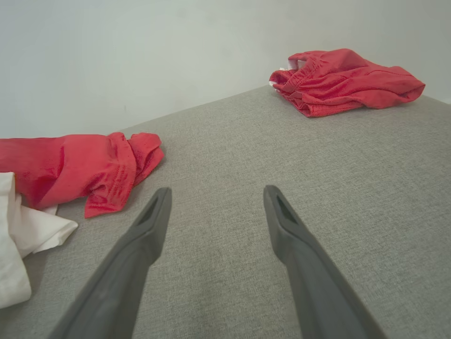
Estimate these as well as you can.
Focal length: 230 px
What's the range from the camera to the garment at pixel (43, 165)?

Roughly 25 cm.

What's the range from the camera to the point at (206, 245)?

Roughly 17 cm.

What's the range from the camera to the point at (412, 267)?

Roughly 13 cm.

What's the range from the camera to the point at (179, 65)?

Roughly 57 cm.

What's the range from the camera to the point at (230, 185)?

Roughly 22 cm.

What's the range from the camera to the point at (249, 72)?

Roughly 60 cm.

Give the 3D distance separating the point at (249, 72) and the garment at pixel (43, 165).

Roughly 51 cm.

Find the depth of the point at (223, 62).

Roughly 58 cm.

